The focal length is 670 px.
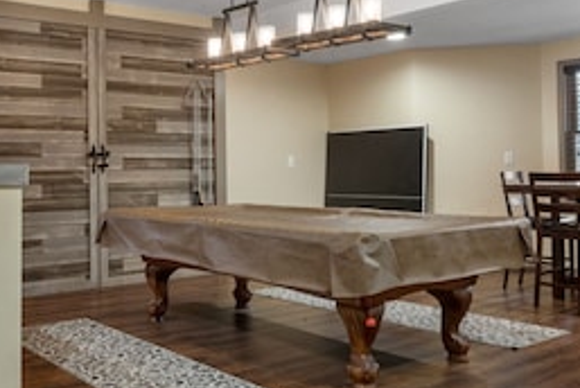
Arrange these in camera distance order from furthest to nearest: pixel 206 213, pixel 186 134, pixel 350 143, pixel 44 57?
pixel 350 143 → pixel 186 134 → pixel 44 57 → pixel 206 213

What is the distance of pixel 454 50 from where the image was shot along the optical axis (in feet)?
23.5

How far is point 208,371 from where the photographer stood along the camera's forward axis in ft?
11.4

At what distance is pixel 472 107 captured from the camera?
7190mm

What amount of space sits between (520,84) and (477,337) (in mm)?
3710

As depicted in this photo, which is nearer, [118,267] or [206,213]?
[206,213]

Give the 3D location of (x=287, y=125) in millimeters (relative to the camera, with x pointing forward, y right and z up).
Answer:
(7645, -61, 793)

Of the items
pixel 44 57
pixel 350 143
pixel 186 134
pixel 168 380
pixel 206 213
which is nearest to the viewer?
pixel 168 380

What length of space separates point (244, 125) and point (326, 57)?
47.2 inches

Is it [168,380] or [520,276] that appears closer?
[168,380]

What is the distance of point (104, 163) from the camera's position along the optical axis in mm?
5870

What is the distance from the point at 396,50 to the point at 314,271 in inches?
183

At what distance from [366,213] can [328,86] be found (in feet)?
13.0

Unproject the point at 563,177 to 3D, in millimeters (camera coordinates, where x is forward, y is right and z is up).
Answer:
(5246, 1973, 134)

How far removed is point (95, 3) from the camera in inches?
227

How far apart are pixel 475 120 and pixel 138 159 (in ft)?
11.5

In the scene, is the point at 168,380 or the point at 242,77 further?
the point at 242,77

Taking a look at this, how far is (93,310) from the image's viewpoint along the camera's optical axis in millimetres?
4933

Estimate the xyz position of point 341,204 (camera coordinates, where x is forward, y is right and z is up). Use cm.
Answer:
(775, 55, -11)

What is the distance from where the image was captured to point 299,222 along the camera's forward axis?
12.4 ft

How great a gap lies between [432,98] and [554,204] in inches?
87.3

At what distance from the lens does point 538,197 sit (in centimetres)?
554

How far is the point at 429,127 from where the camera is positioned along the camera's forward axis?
725 cm
